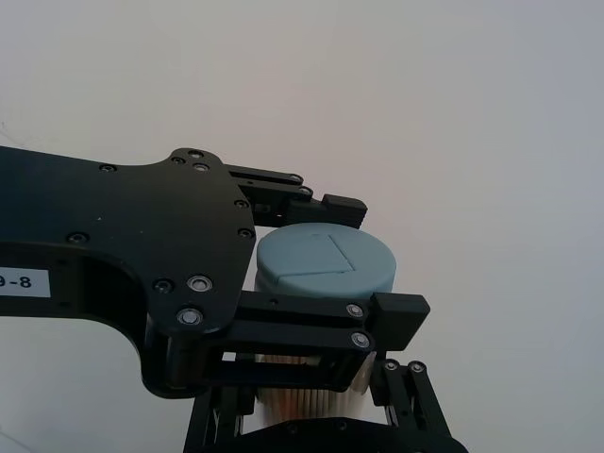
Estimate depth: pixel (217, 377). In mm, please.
84 millimetres
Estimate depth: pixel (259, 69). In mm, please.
412 millimetres
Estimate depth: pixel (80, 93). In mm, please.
479 millimetres
